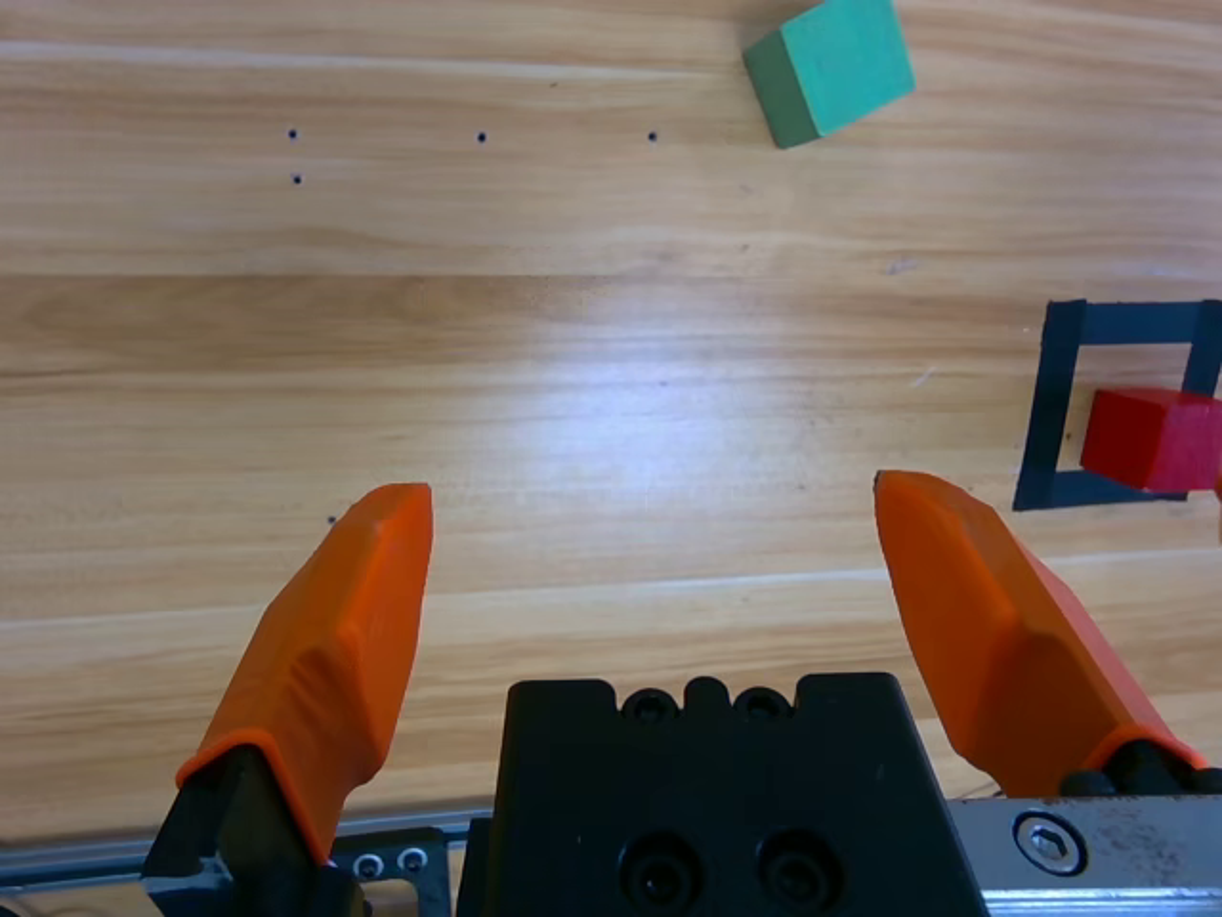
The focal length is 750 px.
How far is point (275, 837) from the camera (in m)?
0.079
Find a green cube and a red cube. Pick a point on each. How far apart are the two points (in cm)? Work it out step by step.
Green cube: at (833, 65), depth ~ 26.1 cm
Red cube: at (1152, 438), depth ~ 32.8 cm
Difference in the image plane ~ 20.6 cm
Depth difference = 32.8 - 26.1 = 6.7 cm
Straight-line distance = sqrt(difference in the image plane**2 + depth difference**2) = sqrt(20.6**2 + 6.7**2) = 21.7 cm
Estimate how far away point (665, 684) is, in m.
0.371
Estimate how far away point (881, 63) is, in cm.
26.4
